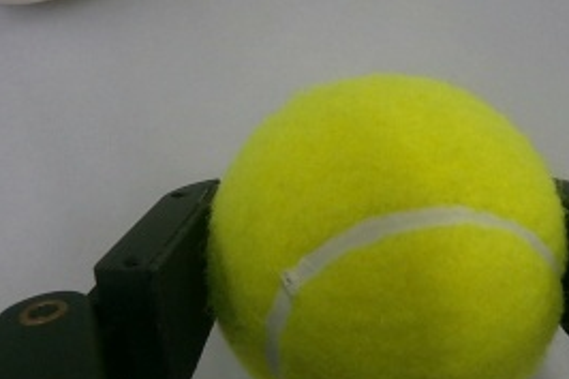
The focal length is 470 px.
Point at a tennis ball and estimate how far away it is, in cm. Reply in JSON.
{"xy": [388, 247], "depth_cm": 6.7}
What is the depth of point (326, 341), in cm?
7.0
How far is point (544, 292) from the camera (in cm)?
7.6
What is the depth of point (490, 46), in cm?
14.0
